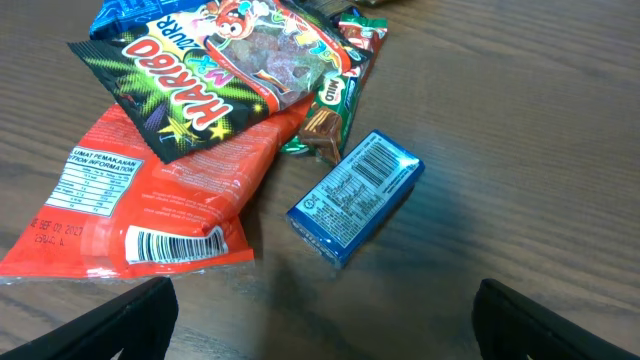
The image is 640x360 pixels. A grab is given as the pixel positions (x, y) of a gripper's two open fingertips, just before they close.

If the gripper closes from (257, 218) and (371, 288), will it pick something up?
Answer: No

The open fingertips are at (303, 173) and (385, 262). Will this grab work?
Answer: Yes

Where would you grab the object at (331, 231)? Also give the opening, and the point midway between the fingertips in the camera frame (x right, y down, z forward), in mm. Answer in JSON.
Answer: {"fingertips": [[317, 170], [398, 235]], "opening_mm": 62, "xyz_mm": [20, 13, 192]}

